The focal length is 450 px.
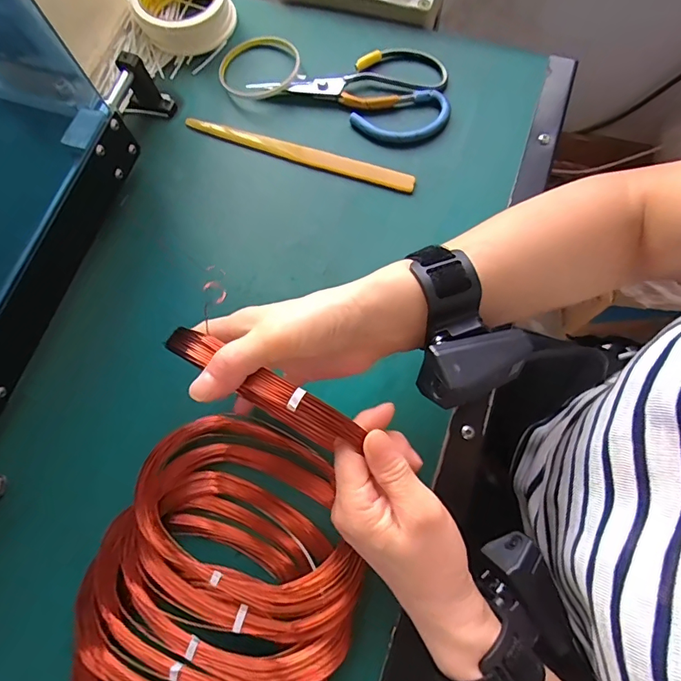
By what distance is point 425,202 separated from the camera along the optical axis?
1.343ft

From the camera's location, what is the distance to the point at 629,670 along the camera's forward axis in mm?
204

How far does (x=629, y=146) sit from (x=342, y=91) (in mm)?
1111

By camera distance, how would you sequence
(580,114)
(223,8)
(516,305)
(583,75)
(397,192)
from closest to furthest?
(516,305) < (397,192) < (223,8) < (583,75) < (580,114)

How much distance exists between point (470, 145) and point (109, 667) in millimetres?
499

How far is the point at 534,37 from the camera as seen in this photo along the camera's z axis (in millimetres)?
1144

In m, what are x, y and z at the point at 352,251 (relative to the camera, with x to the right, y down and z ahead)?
(0.012, -0.079, 0.400)

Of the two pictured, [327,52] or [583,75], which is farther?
[583,75]

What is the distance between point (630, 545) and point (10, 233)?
1.811 feet

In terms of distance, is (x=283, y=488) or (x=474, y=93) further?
(x=474, y=93)

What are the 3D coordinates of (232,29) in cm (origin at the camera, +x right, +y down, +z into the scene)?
(-11.3, -32.9, 48.1)

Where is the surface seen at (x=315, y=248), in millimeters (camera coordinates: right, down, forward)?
(-21, -82, 403)

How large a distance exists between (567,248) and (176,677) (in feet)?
1.204

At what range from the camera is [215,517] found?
0.339 metres

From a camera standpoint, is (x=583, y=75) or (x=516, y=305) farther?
(x=583, y=75)

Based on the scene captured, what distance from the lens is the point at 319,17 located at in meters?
0.483

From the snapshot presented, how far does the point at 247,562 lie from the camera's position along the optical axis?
1.084ft

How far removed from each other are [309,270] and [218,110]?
20.0 centimetres

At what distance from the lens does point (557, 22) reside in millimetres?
1062

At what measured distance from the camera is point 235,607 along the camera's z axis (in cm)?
30.3

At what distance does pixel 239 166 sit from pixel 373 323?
0.862 ft

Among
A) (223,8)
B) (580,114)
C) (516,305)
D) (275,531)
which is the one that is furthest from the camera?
(580,114)

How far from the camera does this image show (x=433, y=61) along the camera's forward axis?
1.465 feet
